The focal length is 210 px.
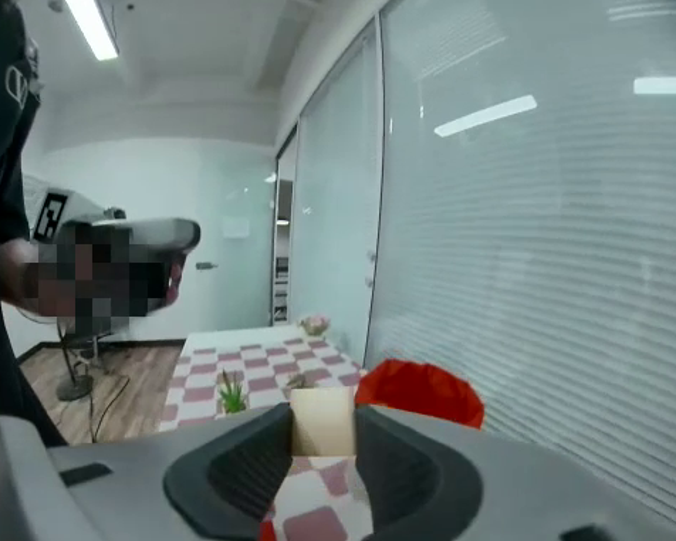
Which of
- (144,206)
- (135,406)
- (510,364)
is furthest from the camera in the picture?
(144,206)

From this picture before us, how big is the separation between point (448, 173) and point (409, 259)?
0.891 ft

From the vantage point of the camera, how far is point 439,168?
0.571 m

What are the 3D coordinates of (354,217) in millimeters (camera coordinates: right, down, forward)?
(74, -236, 959)

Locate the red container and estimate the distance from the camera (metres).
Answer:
[421, 389], 0.325 metres

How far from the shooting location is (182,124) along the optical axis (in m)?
2.072

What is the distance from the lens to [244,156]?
2.368 metres

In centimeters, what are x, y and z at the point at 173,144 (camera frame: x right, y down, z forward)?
(-180.3, -150.7, 189.8)

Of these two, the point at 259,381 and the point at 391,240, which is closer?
the point at 259,381

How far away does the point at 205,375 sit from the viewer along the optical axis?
533 millimetres

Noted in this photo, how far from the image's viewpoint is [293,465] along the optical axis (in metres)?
0.293

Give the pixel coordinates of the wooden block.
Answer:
(321, 423)

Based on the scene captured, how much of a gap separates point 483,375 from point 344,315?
0.655m

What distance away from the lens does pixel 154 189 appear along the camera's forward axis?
184.8 centimetres

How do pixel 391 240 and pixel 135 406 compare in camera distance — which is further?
pixel 135 406

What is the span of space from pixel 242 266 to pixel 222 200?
80.7cm

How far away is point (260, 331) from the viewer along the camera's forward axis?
0.939 meters

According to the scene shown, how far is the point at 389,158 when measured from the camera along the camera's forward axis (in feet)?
2.477

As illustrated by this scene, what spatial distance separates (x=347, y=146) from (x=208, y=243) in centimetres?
193.9
